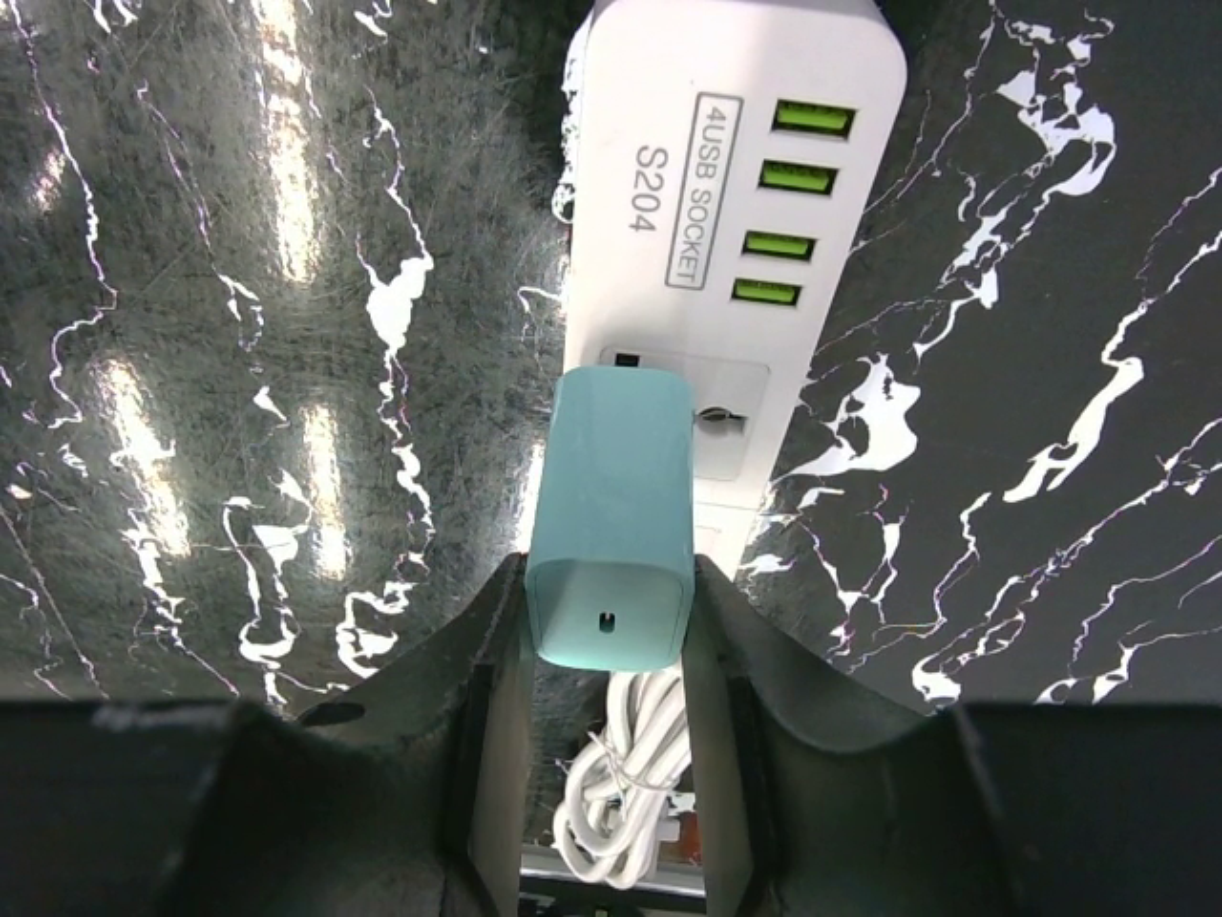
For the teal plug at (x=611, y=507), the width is 2.6 cm.
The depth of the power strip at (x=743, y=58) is 10.9 cm.
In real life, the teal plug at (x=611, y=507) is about 5.6 cm long.
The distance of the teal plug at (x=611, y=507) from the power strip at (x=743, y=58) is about 7.2 cm.
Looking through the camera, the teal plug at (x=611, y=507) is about 12.5 cm away.
